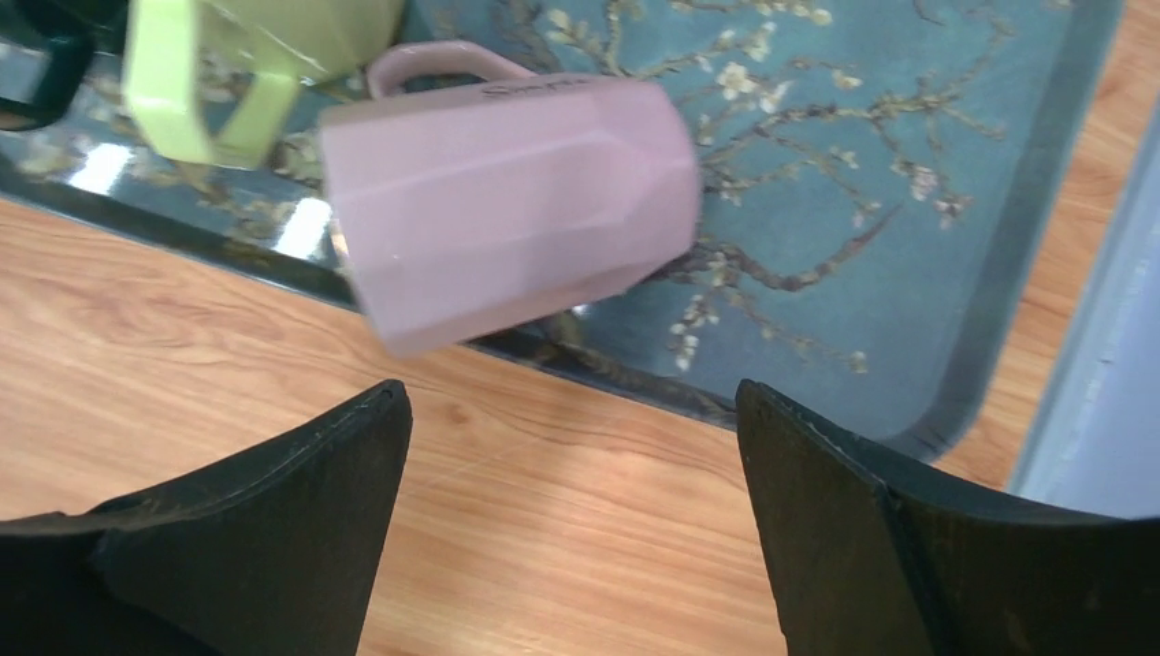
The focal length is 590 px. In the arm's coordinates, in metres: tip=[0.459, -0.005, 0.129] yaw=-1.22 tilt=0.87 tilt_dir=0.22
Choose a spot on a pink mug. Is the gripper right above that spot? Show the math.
Pink mug: at (506, 205)
Going straight down, the gripper lands at: (530, 366)
Offset right in the picture ≈ -0.010 m
Offset up in the picture ≈ 0.052 m
Picture right, in the arm's axes = (cos(yaw), sin(yaw)) = (cos(-1.22), sin(-1.22)) = (0.344, -0.939)
Picture up, in the arm's axes = (-sin(yaw), cos(yaw)) = (0.939, 0.344)
Move = offset right × picture right + offset up × picture up = -0.010 × (0.344, -0.939) + 0.052 × (0.939, 0.344) = (0.045, 0.027) m
New position = tip + move = (0.459, -0.005) + (0.045, 0.027) = (0.504, 0.022) m
Distance to move = √(0.045² + 0.027²) = 0.052 m
Lined up (within 0.02 m)? 0.052 ≥ 0.02, so no
